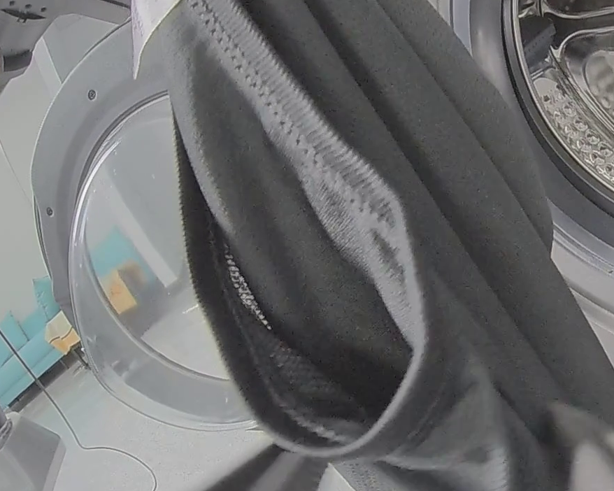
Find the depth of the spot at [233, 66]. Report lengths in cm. About 7.4 cm.
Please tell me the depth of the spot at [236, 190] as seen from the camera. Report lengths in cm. Estimated at 8.2 cm.
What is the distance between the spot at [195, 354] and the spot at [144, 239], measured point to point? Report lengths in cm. It's about 14.2 cm.
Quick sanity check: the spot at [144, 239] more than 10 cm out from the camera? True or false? true
